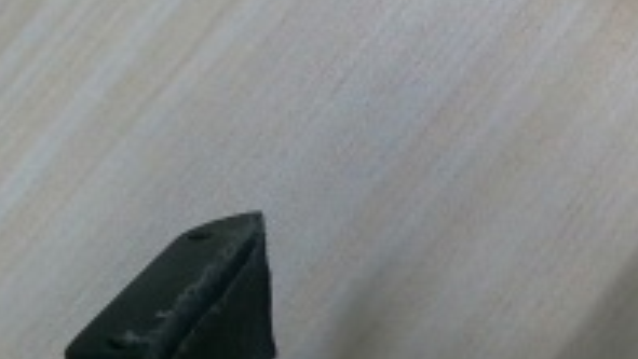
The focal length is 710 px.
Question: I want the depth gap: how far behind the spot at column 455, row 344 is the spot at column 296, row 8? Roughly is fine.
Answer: 2 centimetres

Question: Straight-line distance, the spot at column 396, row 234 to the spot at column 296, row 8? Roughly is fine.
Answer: 5 centimetres

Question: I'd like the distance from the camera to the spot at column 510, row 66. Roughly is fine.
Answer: 13 centimetres

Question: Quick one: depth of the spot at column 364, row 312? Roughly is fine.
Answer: 12 centimetres

